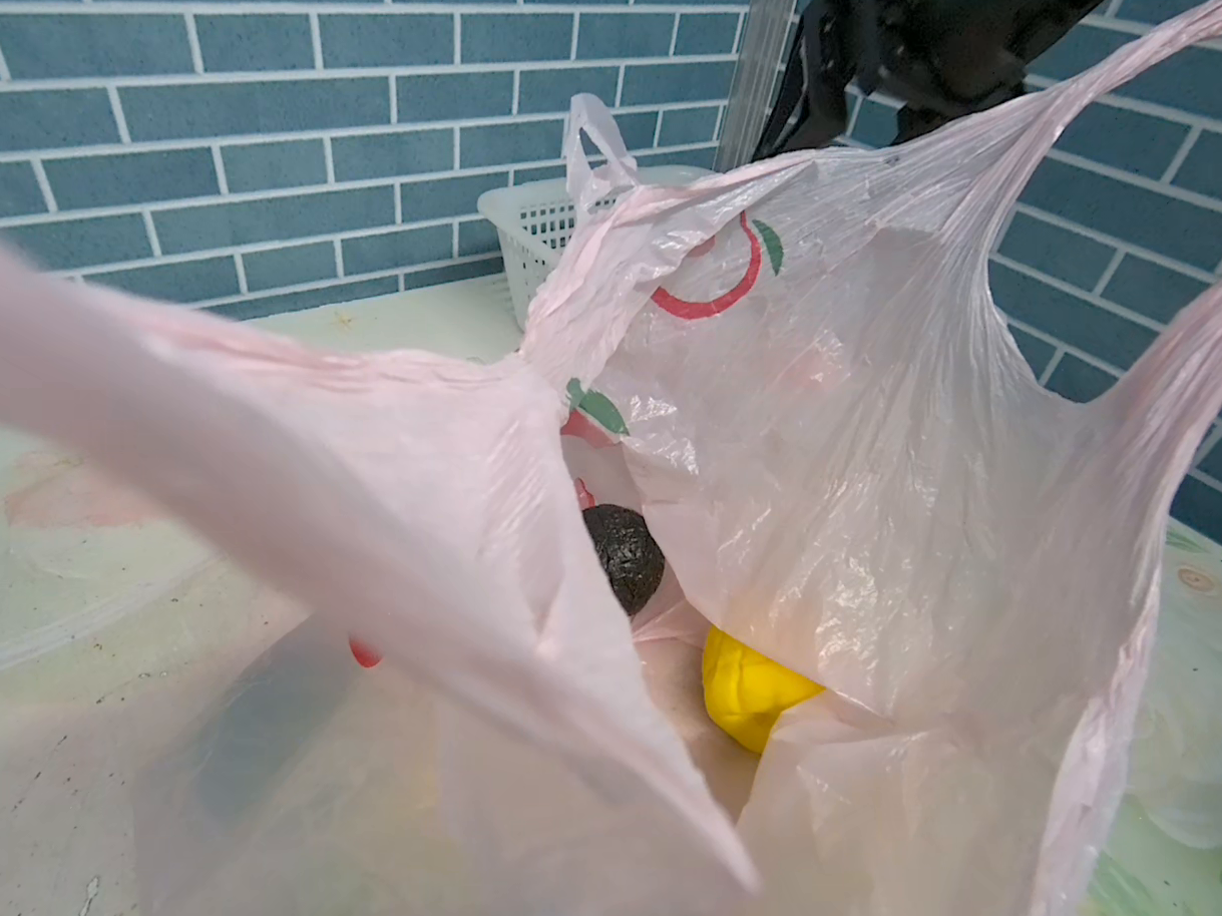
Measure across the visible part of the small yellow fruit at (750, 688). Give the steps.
Actual size: about 3.8 cm
Opposite edges: (727, 732), (767, 658)
Size in the image = sqrt((767 - 727)^2 + (732 - 658)^2) = 84 px
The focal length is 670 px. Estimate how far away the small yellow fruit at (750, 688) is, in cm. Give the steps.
Depth = focal length * actual size / size in the image = 670 * 3.8 / 84 = 30.3 cm
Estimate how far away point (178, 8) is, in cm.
49.7
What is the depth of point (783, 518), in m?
0.283
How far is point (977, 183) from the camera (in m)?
0.217
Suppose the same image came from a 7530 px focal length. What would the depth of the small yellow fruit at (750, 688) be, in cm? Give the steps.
Depth = focal length * actual size / size in the image = 7530 * 3.8 / 84 = 340.6 cm
